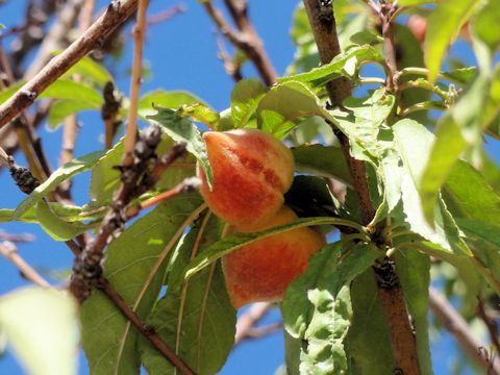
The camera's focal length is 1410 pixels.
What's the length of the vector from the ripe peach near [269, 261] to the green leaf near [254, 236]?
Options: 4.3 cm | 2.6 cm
2.6 cm
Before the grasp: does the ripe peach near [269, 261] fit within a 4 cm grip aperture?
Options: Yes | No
No
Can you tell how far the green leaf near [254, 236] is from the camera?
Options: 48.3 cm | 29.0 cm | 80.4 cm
80.4 cm
